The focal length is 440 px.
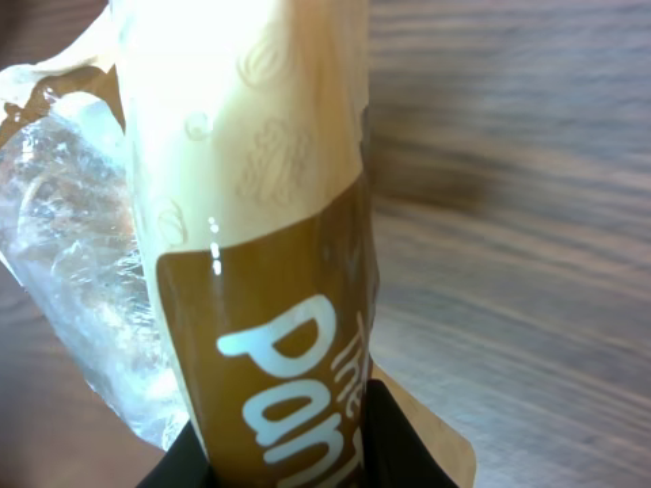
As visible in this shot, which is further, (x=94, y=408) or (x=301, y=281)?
(x=94, y=408)

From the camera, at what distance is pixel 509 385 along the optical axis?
193mm

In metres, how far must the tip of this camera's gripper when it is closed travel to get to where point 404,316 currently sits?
0.118

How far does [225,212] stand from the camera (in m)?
0.058

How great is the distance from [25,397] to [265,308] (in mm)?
373

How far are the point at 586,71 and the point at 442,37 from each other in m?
0.055

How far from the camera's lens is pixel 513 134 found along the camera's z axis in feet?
0.581

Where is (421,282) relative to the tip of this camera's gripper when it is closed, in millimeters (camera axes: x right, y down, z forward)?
(47, -17, 105)

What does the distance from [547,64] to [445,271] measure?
0.090 metres

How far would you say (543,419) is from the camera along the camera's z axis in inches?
7.48

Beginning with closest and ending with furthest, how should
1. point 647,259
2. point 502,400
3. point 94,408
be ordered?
1. point 647,259
2. point 502,400
3. point 94,408

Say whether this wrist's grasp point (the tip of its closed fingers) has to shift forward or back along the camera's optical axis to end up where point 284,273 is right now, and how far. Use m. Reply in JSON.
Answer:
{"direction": "back", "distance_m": 0.035}

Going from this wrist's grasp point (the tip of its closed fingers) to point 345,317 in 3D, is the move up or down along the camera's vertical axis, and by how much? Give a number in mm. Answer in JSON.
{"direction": "up", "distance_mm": 23}

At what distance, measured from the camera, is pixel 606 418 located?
0.181 m

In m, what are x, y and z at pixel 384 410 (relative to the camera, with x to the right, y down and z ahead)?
(0.010, 0.029, 0.078)

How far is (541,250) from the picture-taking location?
0.180 m

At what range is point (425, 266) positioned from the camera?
0.198 metres

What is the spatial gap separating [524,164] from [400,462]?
0.486 ft

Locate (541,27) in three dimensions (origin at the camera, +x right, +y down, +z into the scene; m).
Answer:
(0.081, -0.082, 0.168)

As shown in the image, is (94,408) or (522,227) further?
(94,408)

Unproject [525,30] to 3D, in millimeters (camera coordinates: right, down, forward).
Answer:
(76, -82, 170)

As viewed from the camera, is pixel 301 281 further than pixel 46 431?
No

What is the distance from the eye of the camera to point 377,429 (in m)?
0.072

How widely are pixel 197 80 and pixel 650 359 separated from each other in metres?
0.194

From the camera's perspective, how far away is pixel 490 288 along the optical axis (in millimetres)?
189

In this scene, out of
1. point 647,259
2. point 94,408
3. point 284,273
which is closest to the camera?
point 284,273

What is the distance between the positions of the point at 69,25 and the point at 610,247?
0.997 ft
